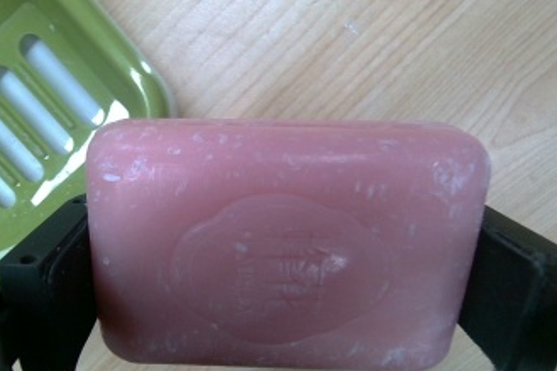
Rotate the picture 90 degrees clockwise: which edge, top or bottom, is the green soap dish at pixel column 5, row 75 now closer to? top
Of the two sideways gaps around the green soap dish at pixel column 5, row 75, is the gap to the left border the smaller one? yes
